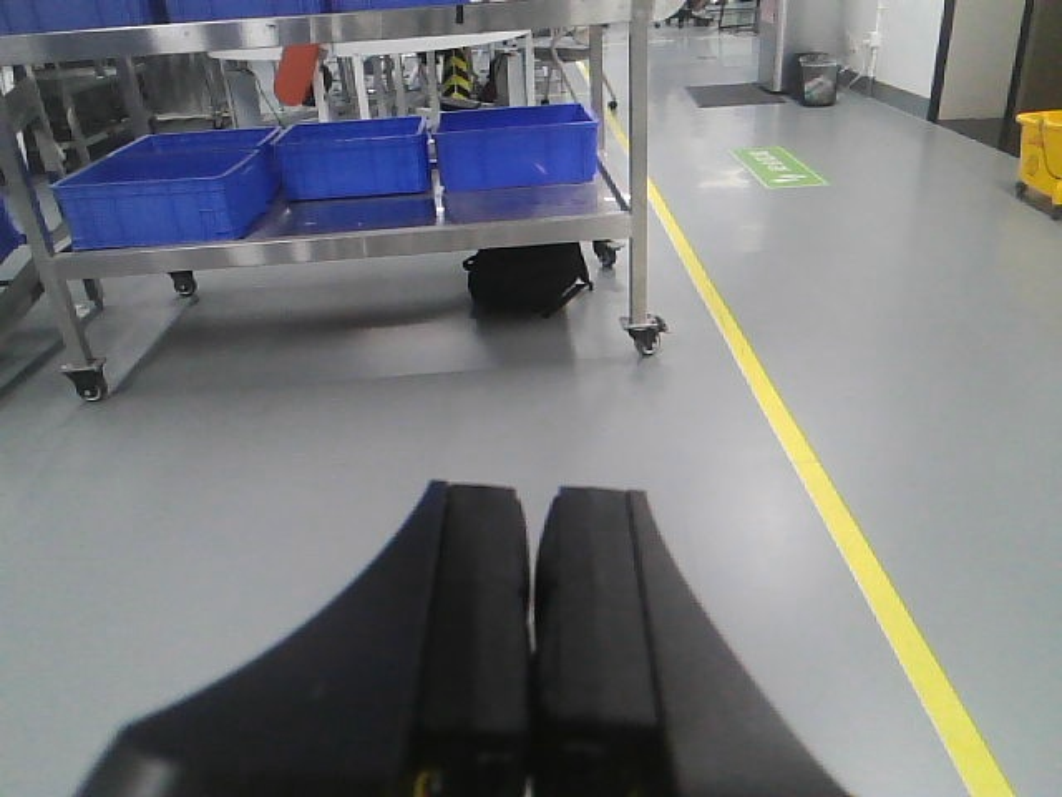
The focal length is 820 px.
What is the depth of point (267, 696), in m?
0.072
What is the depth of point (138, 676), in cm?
126.4
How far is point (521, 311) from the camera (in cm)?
243.4
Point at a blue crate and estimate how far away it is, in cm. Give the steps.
Position in the image: (367, 156)
Opposite edges: (278, 164), (427, 154)
Apparent size = √((427 − 278)² + (164 − 154)²) = 149 px
Physical size ≈ 40.2 cm
Depth = focal length × physical size / apparent size = 820 × 40.2 / 149 = 221.2 cm
